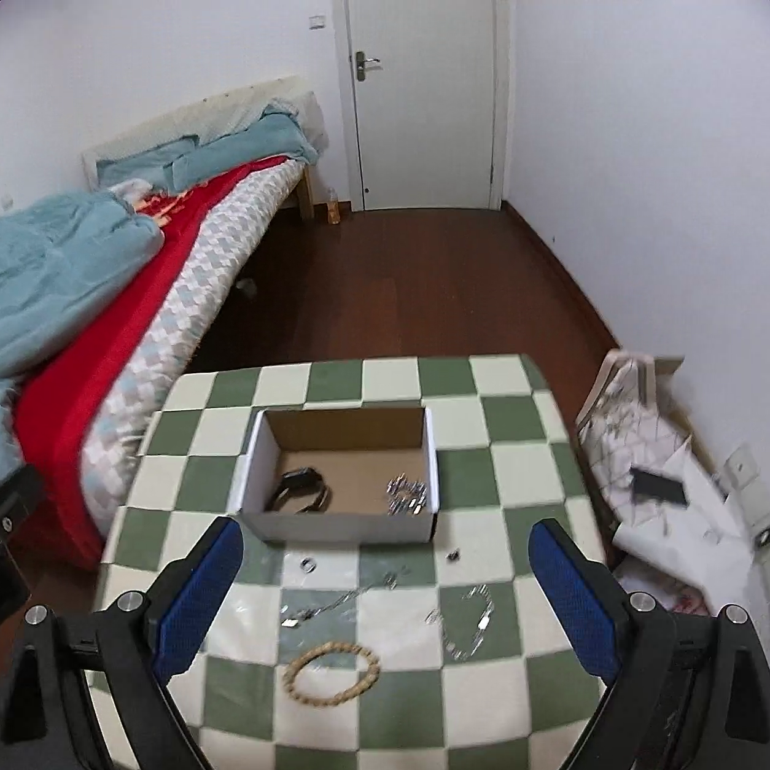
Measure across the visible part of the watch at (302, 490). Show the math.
True size ≈ 6.2 cm
Opposite edges: (274, 490), (330, 490)
Size in the image = 330 - 274 = 56 px
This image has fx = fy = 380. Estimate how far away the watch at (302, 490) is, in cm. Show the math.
Distance = focal length × true size / size in the image = 380 × 6.2 / 56 = 42.1 cm
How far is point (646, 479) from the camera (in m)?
0.65
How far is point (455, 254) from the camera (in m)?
1.69
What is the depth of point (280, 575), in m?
0.35
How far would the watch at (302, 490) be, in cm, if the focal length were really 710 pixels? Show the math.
Distance = focal length × true size / size in the image = 710 × 6.2 / 56 = 78.6 cm
